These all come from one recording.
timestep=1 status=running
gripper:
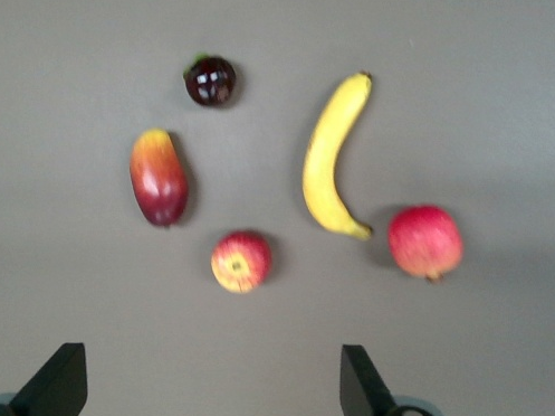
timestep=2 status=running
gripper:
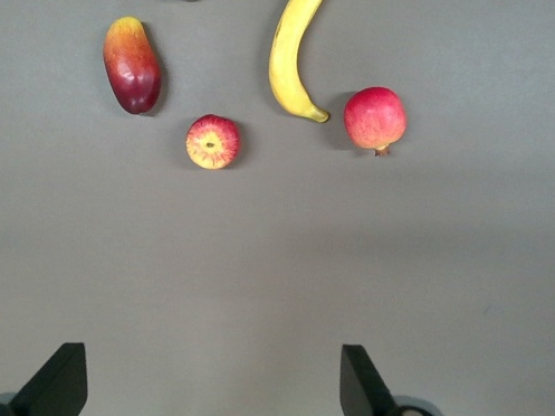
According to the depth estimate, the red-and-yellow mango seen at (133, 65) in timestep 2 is 21.3in from the camera.
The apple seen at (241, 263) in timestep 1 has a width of 2.8in.
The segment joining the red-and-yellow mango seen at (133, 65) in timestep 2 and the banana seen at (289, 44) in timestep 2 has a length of 7.8in.
